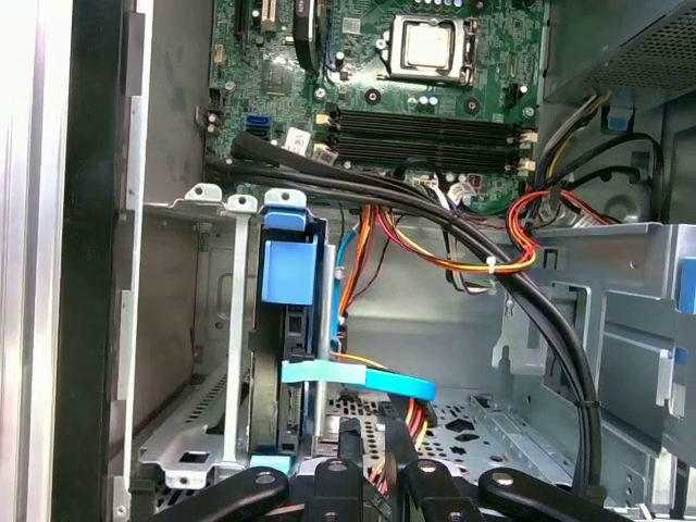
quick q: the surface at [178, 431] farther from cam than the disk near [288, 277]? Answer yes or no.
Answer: Yes.
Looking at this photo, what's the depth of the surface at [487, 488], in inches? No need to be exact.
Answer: 4 inches.
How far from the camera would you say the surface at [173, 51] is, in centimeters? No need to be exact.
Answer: 25 centimeters.
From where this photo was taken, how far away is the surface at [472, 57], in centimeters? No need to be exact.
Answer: 32 centimeters.
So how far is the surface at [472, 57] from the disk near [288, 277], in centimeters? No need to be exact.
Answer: 24 centimeters.
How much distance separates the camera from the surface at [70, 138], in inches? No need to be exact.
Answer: 6 inches.
